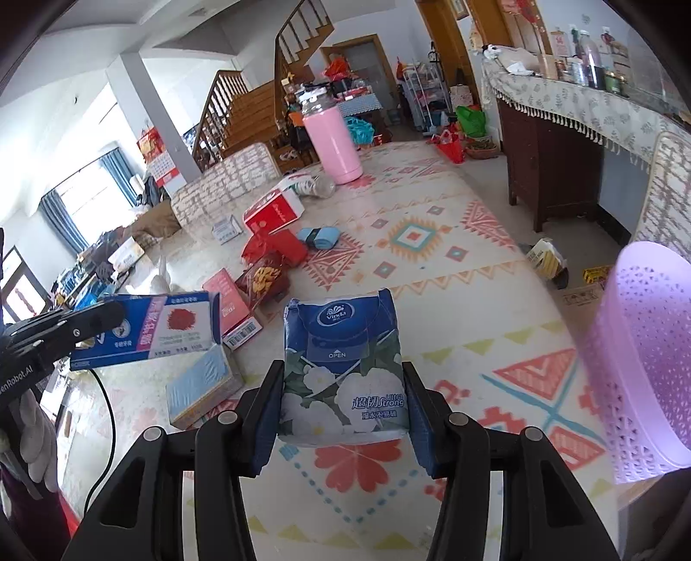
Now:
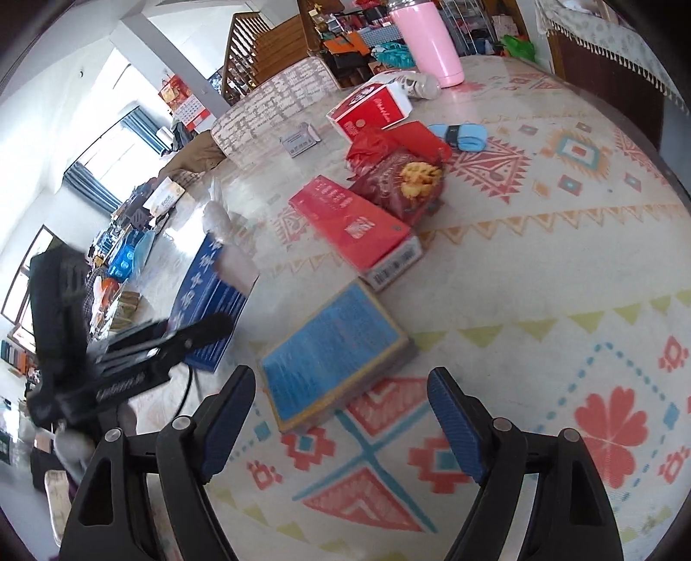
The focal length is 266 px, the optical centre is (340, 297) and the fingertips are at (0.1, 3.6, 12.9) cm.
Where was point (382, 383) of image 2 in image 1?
[224, 401]
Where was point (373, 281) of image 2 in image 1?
[228, 343]
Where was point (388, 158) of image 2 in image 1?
[259, 260]
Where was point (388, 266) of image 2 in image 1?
[236, 334]
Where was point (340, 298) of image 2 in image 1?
[209, 352]
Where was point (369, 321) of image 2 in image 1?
[218, 366]
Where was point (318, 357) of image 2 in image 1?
[193, 385]
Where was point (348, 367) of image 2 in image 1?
[203, 390]
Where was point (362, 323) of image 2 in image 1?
[214, 366]
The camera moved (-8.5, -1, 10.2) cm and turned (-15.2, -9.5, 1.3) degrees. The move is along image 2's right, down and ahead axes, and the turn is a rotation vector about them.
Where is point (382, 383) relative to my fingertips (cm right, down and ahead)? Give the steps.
Same point in image 1: (224, 401)
Lens distortion: too large to triangulate
Depth ≈ 13.5 cm
Right of the camera ≈ 2.2 cm
Down from the camera ≈ 4.5 cm
Offset = (right, down, depth) − fingertips = (2.2, 4.5, 13.5) − (0.1, 3.6, 12.9) = (2.1, 0.9, 0.6) cm
Would closing now pinch that exact spot? maybe
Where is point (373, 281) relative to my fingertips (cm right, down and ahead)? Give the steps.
Same point in image 1: (228, 343)
Lens distortion: too large to triangulate
Depth ≈ 15.5 cm
Right of the camera = (x − centre x) × depth / focal length = (373 − 340) × 15.5 / 266 = 1.9 cm
Down from the camera = (y − centre y) × depth / focal length = (281 − 297) × 15.5 / 266 = -0.9 cm
Offset = (right, down, depth) − fingertips = (1.9, -0.9, 15.5) − (0.1, 3.6, 12.9) = (1.8, -4.5, 2.6) cm
Would closing now pinch that exact spot? no
